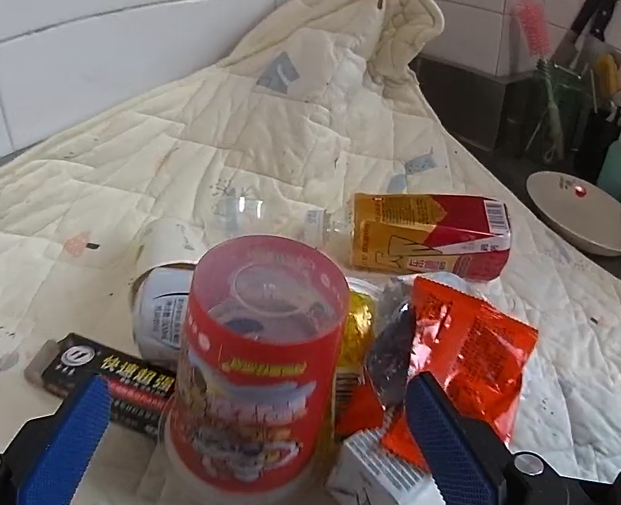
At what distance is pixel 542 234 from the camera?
426 mm

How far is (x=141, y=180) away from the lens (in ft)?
1.254

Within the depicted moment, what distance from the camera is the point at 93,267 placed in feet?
1.123

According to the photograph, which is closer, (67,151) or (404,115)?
(67,151)

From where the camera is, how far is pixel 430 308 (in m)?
0.220

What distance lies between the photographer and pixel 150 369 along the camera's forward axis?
0.258 metres

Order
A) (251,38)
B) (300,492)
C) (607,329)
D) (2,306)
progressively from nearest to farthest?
(300,492)
(2,306)
(607,329)
(251,38)

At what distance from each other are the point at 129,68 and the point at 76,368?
290 mm

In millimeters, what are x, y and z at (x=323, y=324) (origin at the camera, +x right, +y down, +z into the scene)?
(4, 23, 136)

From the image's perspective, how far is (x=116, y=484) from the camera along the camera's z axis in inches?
8.15

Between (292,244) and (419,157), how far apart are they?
354 mm

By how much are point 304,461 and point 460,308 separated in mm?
115

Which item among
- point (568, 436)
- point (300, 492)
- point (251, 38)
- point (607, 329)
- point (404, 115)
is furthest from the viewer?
point (404, 115)

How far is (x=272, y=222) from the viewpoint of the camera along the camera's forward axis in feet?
1.337

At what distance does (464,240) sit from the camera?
1.087 feet

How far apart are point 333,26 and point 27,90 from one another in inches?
11.81

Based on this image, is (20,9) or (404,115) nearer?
(20,9)

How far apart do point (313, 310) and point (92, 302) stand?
25.8cm

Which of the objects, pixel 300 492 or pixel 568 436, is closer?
pixel 300 492

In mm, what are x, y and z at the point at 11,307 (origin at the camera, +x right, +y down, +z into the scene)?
(-261, 48, 301)

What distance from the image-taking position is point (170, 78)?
40.0 cm

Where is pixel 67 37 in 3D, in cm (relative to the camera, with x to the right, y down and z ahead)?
(-21.5, -20.1, 30.2)
